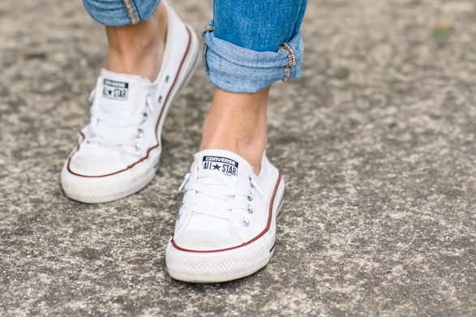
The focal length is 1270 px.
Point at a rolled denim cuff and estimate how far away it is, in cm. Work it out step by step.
Position in the image: (249, 62)
Endpoints: (203, 59), (301, 66)
Size in the image = sqrt((301 - 203)**2 + (66 - 59)**2) = 98 px
True size ~ 9.7 cm
Distance from the camera = focal length * true size / size in the image = 1270 * 9.7 / 98 = 125.7 cm
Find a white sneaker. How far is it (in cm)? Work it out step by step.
Position in the image: (129, 123)
Endpoints: (81, 200), (187, 25)
Size in the image = sqrt((187 - 81)**2 + (200 - 25)**2) = 205 px
True size ~ 22.0 cm
Distance from the camera = focal length * true size / size in the image = 1270 * 22.0 / 205 = 136.3 cm
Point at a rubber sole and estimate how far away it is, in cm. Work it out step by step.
Position in the image: (143, 168)
Endpoints: (92, 203), (198, 43)
Size in the image = sqrt((198 - 92)**2 + (203 - 43)**2) = 192 px
True size ~ 20.1 cm
Distance from the camera = focal length * true size / size in the image = 1270 * 20.1 / 192 = 133.0 cm
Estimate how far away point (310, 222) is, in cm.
128.2
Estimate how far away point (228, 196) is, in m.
1.227
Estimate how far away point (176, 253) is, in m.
1.190
